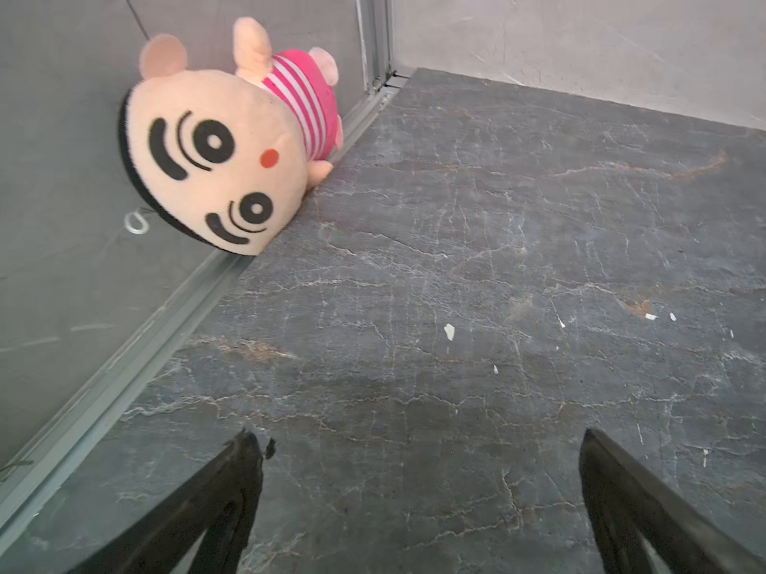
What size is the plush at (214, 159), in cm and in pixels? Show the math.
True size: about 14.7 cm
Opposite edges: (183, 232), (268, 37)
Size in the image = sqrt((268 - 183)^2 + (232 - 37)^2) = 213 px
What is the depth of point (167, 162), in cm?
18.7
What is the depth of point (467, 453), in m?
0.163
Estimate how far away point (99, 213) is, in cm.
20.0
